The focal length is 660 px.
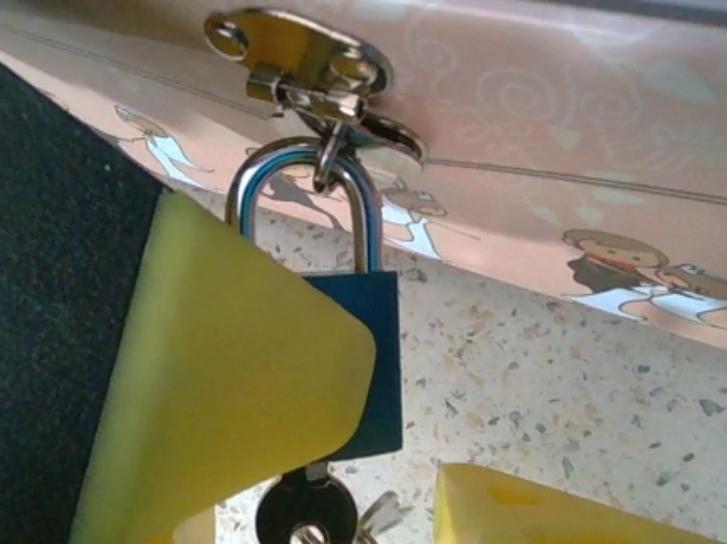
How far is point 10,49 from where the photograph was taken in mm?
117

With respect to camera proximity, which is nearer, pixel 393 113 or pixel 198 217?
pixel 198 217

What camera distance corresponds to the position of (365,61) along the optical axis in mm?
72

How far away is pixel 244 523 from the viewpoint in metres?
0.17

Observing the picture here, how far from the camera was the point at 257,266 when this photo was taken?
66mm

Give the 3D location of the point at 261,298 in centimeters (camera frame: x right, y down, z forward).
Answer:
(-1.1, 0.3, 6.7)

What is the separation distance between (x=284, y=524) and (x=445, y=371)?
82 millimetres

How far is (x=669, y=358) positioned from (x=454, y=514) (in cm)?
8.8

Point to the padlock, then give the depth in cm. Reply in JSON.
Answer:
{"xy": [387, 366], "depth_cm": 8.8}

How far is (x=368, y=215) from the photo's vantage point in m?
0.09

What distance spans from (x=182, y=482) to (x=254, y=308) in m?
0.02

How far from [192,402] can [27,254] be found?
20 mm

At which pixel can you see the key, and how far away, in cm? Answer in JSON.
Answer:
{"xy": [308, 517], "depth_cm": 8.9}

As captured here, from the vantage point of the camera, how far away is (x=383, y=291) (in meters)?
0.09

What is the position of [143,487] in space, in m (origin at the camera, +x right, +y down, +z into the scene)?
(-0.021, 0.020, 0.060)

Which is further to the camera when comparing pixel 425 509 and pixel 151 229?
pixel 425 509

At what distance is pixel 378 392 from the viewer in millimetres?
88

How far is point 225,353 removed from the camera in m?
0.07

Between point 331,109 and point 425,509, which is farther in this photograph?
point 425,509
